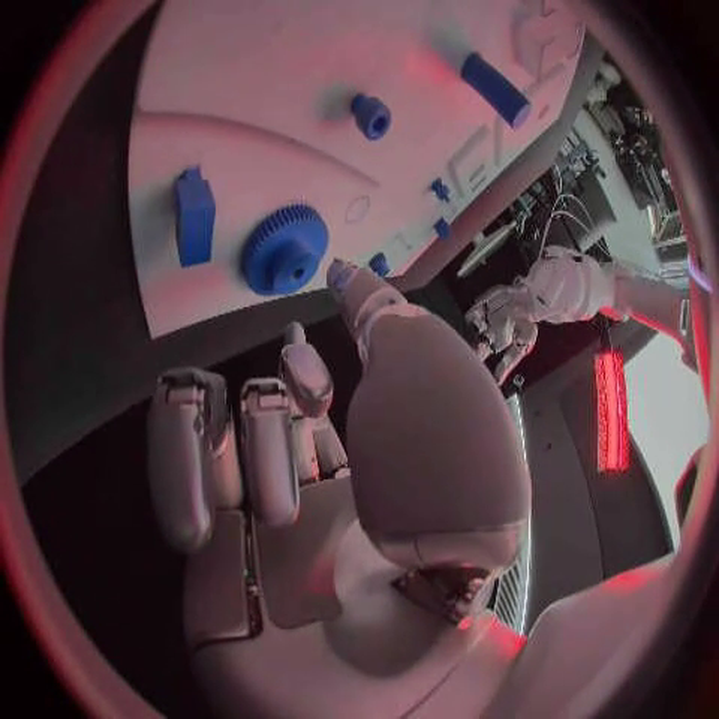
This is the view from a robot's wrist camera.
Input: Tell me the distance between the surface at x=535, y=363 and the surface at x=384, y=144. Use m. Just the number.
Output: 3.144
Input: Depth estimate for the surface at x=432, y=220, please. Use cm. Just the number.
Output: 25.0
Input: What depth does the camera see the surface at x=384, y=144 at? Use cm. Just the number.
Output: 9.7
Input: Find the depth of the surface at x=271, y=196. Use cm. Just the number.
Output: 8.8
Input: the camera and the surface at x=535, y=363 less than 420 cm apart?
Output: yes
